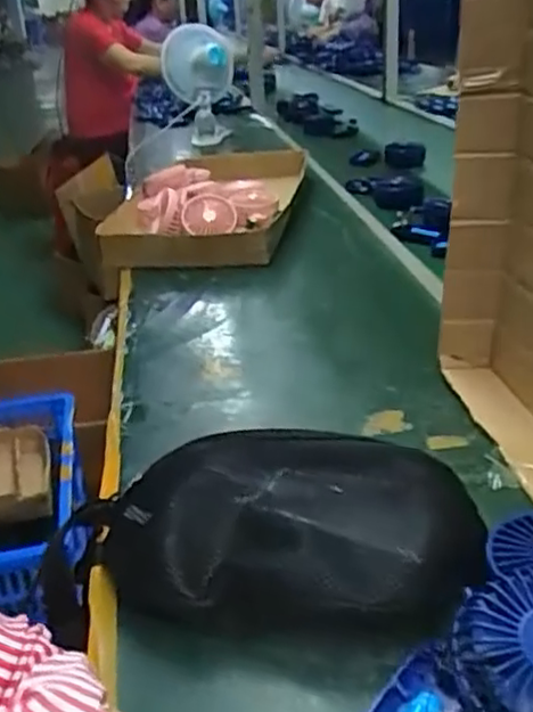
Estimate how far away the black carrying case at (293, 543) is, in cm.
51.4
